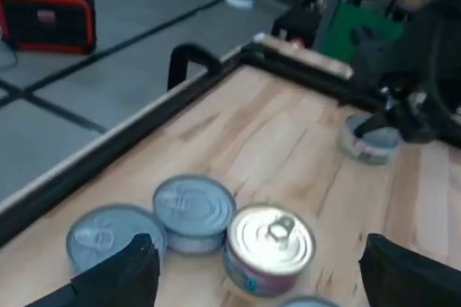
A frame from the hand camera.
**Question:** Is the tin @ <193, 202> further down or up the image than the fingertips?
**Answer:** up

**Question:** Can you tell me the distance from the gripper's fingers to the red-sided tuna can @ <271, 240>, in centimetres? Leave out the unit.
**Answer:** 24.5

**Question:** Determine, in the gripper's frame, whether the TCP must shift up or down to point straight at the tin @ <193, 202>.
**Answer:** down

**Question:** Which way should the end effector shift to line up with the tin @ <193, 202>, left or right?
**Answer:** left

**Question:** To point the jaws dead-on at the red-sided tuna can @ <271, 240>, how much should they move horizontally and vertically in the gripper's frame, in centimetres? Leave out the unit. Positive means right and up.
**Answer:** [3.2, -10.8]

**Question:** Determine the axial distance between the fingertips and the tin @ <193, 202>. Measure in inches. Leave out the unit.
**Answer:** 10.2

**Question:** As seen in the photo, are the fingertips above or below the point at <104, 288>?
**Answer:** above

